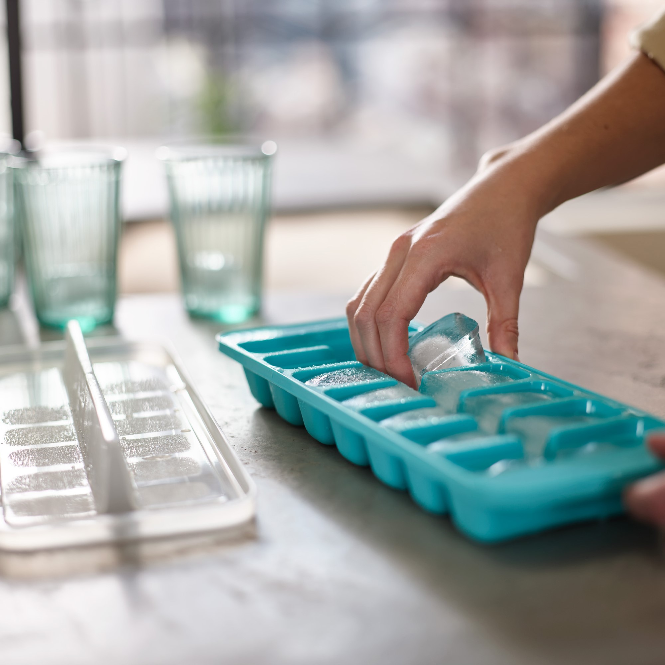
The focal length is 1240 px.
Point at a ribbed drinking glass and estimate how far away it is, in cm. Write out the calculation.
Location: (71, 232)
Opposite edges: (67, 148), (84, 330)
Apparent size = sqrt((84 - 67)^2 + (330 - 148)^2) = 183 px
Physical size: about 12.2 cm
Distance from the camera = focal length * physical size / apparent size = 1240 * 12.2 / 183 = 82.7 cm
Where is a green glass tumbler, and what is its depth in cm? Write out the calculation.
Location: (220, 223)
Opposite edges: (216, 142), (224, 322)
Apparent size = sqrt((224 - 216)^2 + (322 - 142)^2) = 180 px
Physical size: about 12.4 cm
Distance from the camera = focal length * physical size / apparent size = 1240 * 12.4 / 180 = 85.4 cm
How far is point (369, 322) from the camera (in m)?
0.640
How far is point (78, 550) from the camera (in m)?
0.531
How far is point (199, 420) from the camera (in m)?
0.643
